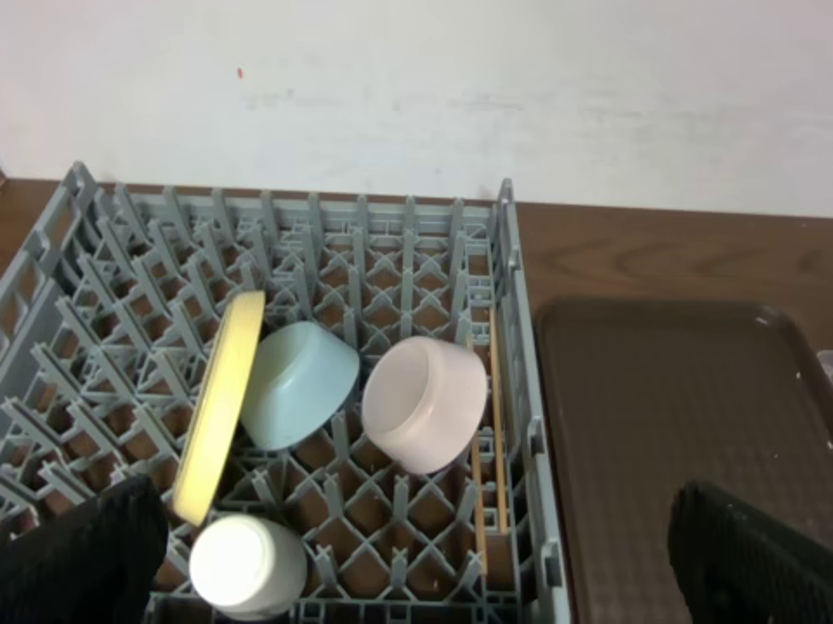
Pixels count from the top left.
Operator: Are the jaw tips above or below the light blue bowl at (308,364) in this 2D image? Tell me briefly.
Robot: In the 2D image, the jaw tips are below the light blue bowl at (308,364).
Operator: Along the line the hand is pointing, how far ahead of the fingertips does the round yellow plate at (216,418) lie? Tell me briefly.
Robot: Approx. 22.2 cm.
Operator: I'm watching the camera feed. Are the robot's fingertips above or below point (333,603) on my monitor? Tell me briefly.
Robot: In the image, the robot's fingertips are above point (333,603).
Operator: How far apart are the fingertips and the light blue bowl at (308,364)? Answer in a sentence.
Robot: That's about 36.5 cm.
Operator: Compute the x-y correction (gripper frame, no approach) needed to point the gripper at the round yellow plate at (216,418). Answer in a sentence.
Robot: You'd move 12.4 cm to the left and 14.6 cm down.
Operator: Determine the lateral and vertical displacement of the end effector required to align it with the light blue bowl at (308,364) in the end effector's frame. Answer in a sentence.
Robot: To line the gripper up with the light blue bowl at (308,364) in its own frame, it should move 8.2 cm to the left and 16.4 cm down.
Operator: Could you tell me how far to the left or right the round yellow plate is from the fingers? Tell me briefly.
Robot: Probably 12.4 cm to the left.
